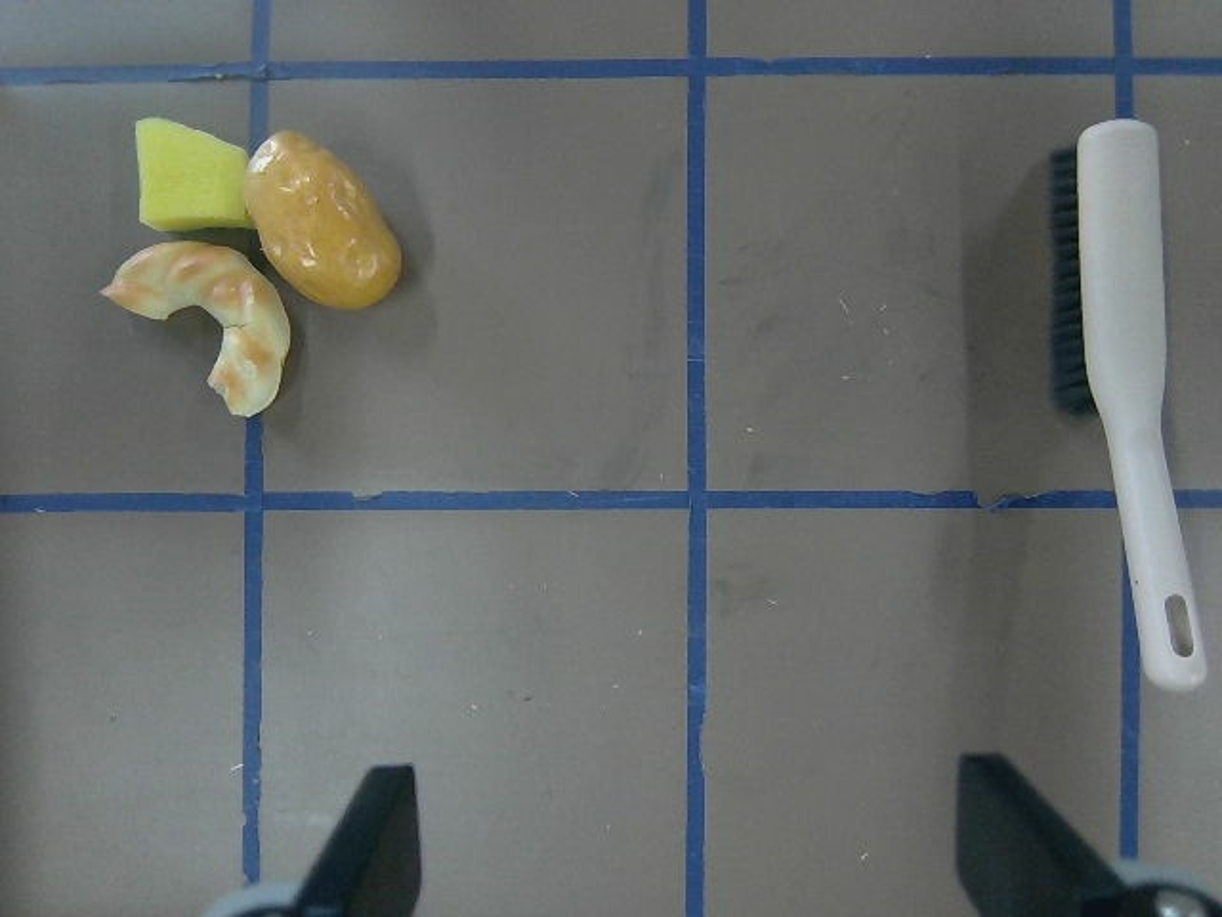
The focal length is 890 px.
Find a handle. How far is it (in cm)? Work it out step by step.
Pixel: (1165, 602)
Edges: (1137, 429), (1178, 690)
Span in pixels = √((1178 − 1137)² + (690 − 429)²) = 264 px
Real span ≈ 12.2 cm
Distance from the camera = focal length × real span / span in pixels = 890 × 12.2 / 264 = 41.1 cm
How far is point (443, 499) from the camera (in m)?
0.485
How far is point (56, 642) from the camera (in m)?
0.488
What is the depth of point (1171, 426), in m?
0.480
